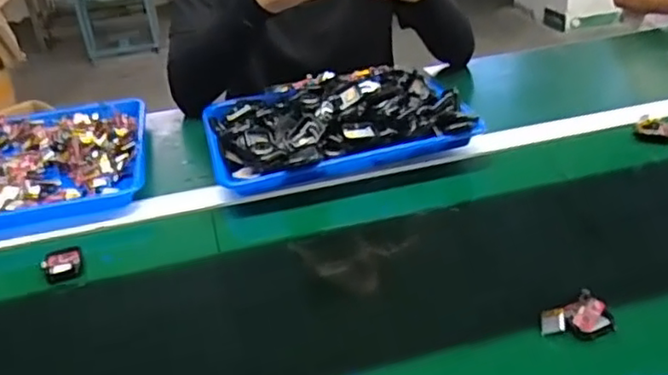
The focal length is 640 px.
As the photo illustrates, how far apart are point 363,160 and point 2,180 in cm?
44.9

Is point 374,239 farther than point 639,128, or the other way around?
point 374,239

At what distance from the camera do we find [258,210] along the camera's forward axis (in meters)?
0.736

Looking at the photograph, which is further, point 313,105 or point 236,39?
point 236,39

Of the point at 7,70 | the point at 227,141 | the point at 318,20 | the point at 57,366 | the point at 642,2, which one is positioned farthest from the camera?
the point at 7,70

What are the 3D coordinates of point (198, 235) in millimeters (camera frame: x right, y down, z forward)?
(-149, 53, 705)

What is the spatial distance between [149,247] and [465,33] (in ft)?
2.028

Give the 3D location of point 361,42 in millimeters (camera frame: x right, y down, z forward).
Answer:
(46, -241, 1060)

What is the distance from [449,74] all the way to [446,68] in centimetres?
1.1

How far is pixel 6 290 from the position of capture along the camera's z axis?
29.33 inches

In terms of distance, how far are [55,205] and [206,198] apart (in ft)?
0.567

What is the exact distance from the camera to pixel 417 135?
0.756m

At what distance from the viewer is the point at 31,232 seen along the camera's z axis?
729 millimetres

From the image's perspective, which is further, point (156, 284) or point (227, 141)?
point (156, 284)

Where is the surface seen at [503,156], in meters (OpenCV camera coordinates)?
(0.214, -0.039, 0.807)

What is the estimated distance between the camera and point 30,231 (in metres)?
0.727

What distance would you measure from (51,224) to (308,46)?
483 mm

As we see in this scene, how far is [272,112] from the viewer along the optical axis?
2.749 feet

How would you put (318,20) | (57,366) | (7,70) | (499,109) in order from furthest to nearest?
(7,70) > (499,109) > (318,20) > (57,366)

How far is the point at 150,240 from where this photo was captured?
689 mm

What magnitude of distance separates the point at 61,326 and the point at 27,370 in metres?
0.071

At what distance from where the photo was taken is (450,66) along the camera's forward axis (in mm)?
1059

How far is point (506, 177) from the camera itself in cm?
80.4
